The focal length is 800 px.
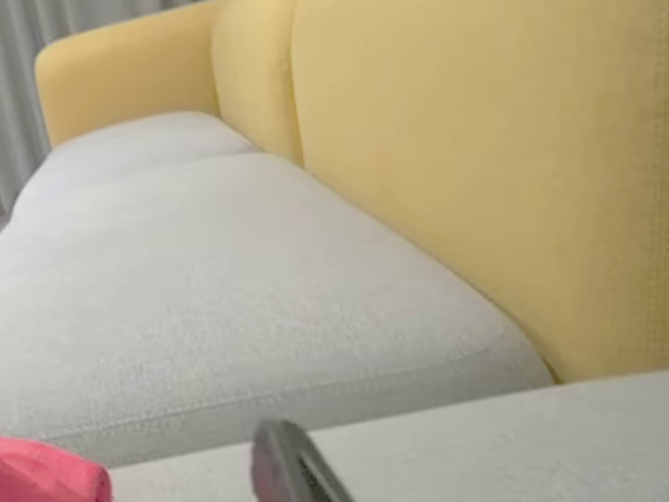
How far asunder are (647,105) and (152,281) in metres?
0.420

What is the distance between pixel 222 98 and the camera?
2.485 metres

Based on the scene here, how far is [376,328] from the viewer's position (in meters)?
0.655

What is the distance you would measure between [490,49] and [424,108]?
17.0cm

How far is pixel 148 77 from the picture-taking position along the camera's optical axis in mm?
2666

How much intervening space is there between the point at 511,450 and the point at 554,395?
3.03 inches

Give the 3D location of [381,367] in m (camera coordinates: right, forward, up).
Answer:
(0.034, 0.619, -0.085)

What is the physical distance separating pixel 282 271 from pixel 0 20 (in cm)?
302.2

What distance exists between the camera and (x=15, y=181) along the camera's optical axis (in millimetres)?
3437

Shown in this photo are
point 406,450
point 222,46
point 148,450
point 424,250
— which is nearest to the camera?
point 406,450

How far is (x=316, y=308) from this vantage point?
683 mm

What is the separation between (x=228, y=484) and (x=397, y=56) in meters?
0.677

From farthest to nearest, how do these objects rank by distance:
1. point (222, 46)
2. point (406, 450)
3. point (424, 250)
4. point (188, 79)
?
point (188, 79) > point (222, 46) > point (424, 250) > point (406, 450)

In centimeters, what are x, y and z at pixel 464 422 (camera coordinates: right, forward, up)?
(6.7, 45.7, -9.2)

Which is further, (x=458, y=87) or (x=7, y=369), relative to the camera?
(x=458, y=87)

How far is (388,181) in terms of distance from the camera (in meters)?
1.061

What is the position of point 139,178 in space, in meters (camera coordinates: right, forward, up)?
(-0.339, 1.439, 0.135)

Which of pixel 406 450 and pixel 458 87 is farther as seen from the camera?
pixel 458 87

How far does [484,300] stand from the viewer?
71.8cm

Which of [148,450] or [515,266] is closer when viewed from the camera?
[148,450]

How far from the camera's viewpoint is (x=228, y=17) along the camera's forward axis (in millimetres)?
2222

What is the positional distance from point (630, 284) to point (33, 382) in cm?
42.8

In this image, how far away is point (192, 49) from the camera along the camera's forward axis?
266.4 centimetres
